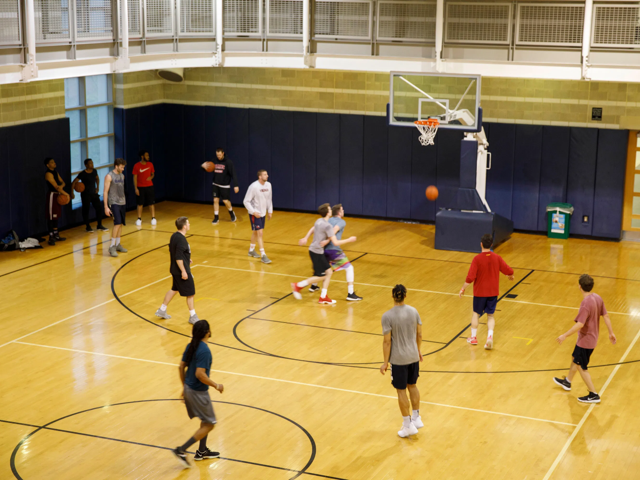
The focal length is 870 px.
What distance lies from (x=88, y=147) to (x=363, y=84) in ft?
22.2

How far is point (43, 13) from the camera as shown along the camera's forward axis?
14.5 meters

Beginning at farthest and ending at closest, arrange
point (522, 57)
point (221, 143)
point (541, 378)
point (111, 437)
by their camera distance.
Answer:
point (221, 143) > point (522, 57) > point (541, 378) > point (111, 437)

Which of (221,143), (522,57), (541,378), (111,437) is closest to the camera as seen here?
(111,437)

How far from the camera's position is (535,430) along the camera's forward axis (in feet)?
32.1

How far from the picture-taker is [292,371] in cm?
1159

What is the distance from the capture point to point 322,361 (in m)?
12.0

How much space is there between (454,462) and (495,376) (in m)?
2.67

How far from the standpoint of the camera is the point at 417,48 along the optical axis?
17.7 meters

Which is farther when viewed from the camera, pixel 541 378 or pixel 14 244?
pixel 14 244

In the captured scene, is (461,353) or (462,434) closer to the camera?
(462,434)

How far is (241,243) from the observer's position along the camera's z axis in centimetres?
1869

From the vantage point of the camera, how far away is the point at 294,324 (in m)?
13.5

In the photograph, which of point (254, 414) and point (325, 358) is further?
point (325, 358)

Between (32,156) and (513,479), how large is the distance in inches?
526

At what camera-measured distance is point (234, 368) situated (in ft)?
38.3

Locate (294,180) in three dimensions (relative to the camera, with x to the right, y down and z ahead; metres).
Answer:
(-0.66, -1.52, 22.23)

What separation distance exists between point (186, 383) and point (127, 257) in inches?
359

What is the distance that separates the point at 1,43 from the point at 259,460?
837 cm

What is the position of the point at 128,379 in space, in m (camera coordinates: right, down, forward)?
(-2.46, 1.80, 11.23)

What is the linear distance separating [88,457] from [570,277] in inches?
408

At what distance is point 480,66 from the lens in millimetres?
17195

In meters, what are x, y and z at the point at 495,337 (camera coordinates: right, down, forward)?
(2.64, 1.47, 12.99)
